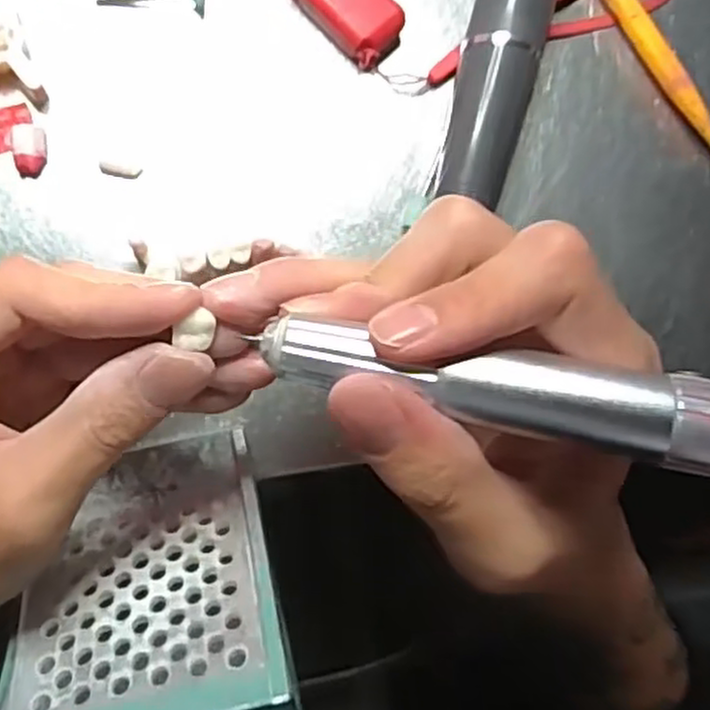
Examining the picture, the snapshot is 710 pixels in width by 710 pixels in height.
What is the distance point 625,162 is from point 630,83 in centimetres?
3.0

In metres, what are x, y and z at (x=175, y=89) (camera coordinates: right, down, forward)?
(-0.065, -0.096, 0.248)

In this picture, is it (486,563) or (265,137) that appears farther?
(265,137)

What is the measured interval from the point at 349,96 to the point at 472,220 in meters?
0.109

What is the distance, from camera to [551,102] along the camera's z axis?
266mm

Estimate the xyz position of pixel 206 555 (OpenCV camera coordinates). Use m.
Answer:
(-0.045, 0.057, 0.221)

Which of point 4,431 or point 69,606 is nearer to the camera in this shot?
point 4,431

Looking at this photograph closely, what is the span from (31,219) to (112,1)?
0.085m

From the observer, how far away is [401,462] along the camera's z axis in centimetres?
16.7

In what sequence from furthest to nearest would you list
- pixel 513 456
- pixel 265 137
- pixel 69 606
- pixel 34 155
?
pixel 265 137, pixel 34 155, pixel 69 606, pixel 513 456

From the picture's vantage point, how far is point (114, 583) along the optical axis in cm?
21.6

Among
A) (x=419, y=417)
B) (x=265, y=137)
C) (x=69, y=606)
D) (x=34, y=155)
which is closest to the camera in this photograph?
(x=419, y=417)

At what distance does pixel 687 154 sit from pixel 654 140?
12 millimetres

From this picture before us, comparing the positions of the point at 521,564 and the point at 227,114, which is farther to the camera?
the point at 227,114

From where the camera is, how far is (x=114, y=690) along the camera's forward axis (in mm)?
193

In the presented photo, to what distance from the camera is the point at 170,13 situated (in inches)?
9.69

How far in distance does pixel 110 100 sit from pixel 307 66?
73mm

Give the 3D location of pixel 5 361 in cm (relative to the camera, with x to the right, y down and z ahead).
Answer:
(-9.3, 0.1, 18.6)

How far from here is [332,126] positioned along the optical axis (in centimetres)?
25.9

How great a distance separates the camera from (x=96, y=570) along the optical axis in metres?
0.219

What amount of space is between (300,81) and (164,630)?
184 mm

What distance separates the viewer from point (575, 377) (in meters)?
0.168

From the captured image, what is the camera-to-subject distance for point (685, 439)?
15.9cm
